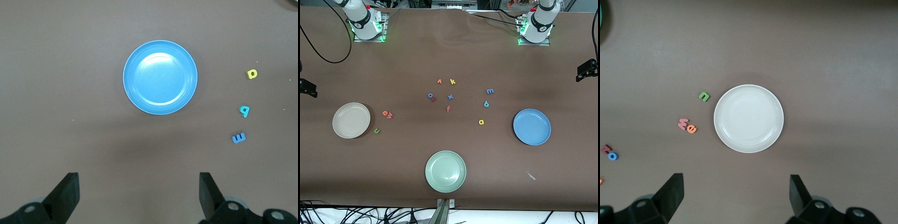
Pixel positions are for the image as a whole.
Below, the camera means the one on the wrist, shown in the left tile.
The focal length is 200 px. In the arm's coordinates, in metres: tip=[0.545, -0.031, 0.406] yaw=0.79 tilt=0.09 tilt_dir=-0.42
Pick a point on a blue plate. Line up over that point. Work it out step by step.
Blue plate: at (159, 77)
Going straight down, the gripper lands at: (144, 97)
Gap right in the image ≈ 0.043 m
Gap up in the image ≈ 0.054 m
Image right, in the arm's axes = (cos(yaw), sin(yaw)) = (cos(0.79), sin(0.79)) = (0.704, 0.710)
Image up, in the arm's axes = (-sin(yaw), cos(yaw)) = (-0.710, 0.704)
Move = gap right × image right + gap up × image up = 0.043 × (0.704, 0.710) + 0.054 × (-0.710, 0.704) = (-0.008, 0.069) m
Target = tip + move = (0.545, -0.031) + (-0.008, 0.069) = (0.537, 0.038) m
Length of the move = √((-0.008)² + 0.069²) = 0.069 m
Lined up already (within 0.02 m)? 0.069 ≥ 0.02, so no
